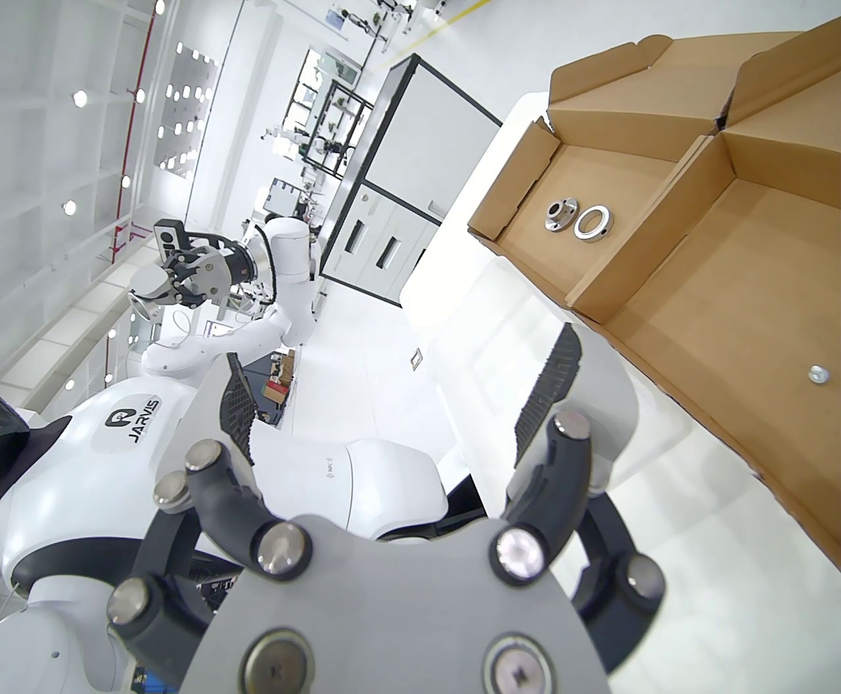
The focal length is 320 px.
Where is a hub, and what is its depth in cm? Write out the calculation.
Position in the image: (562, 214)
Edge pixels: (546, 228), (575, 199)
Size in the image = √((575 − 546)² + (228 − 199)²) = 41 px
True size ≈ 5.9 cm
Distance = focal length × true size ÷ size in the image = 320 × 5.9 ÷ 41 = 46.0 cm
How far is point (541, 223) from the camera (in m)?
0.525
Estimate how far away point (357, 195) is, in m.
0.990
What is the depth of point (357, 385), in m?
3.091
